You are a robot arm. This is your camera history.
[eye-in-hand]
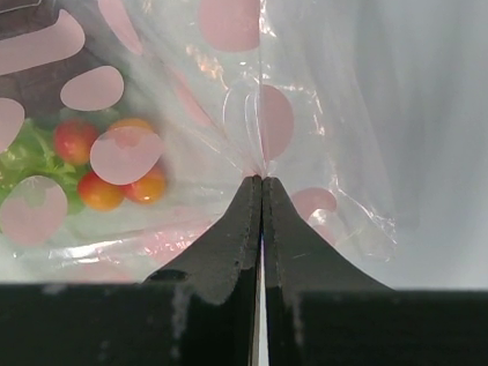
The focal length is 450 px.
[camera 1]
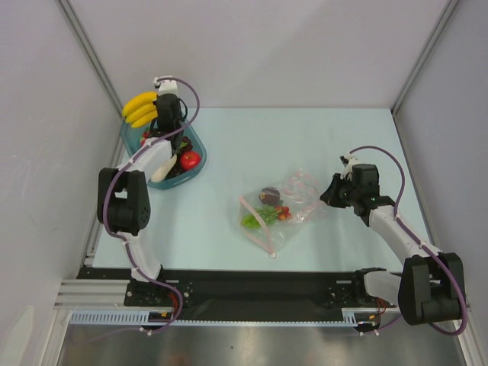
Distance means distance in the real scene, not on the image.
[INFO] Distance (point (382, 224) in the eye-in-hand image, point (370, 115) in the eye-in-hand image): 56 mm
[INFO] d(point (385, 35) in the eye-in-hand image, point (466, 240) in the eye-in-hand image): 108 mm
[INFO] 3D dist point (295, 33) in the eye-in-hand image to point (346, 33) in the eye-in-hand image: 26 mm
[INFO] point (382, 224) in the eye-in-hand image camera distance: 218 mm
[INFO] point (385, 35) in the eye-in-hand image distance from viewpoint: 205 mm
